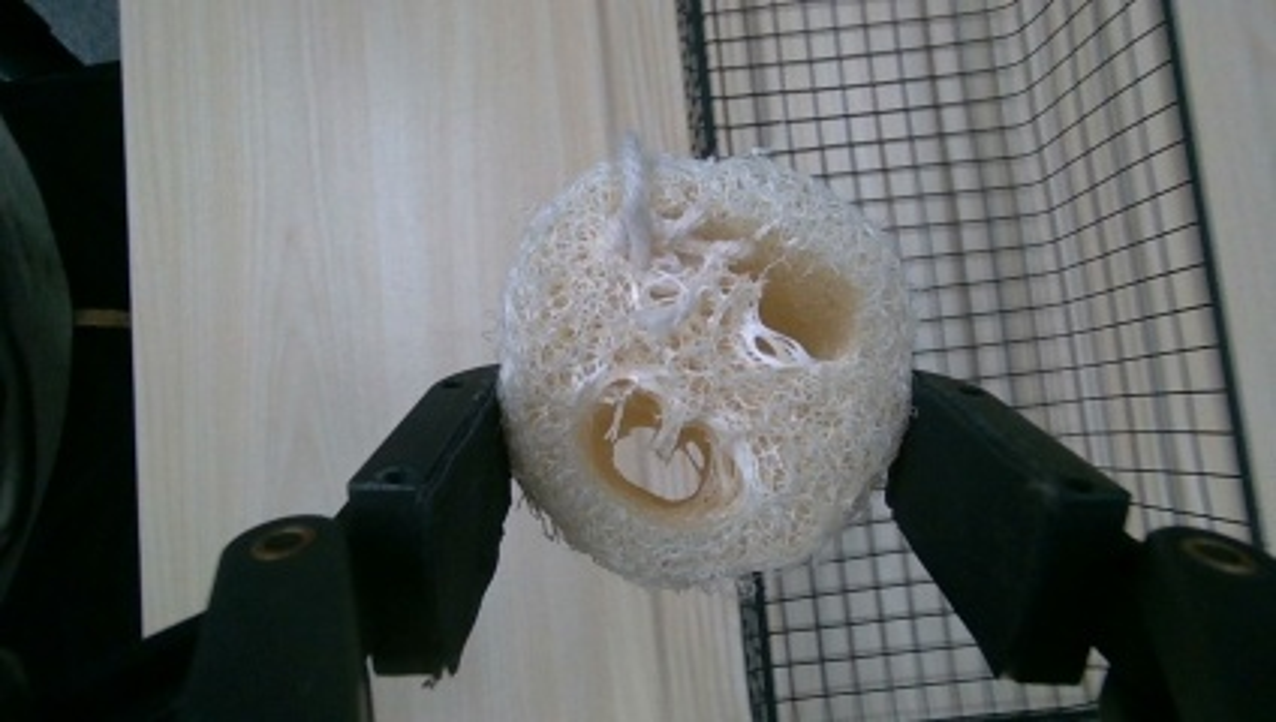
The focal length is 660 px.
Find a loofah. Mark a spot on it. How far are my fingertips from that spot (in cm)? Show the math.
Where the fingertips would meet: at (688, 398), depth ≈ 11.2 cm
Loofah: at (705, 323), depth ≈ 8.4 cm
Ahead = object depth - fingertip depth = 8.4 - 11.2 = -2.8 cm
Right of the fingertips ≈ 0.0 cm
Down from the fingertips ≈ -1.1 cm
Distance = √(ahead² + right² + down²) = √((-2.8)² + 0.0² + (-1.1)²) = 3.0 cm
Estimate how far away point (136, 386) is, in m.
0.27
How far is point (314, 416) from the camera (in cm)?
26.9
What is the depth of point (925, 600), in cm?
26.0
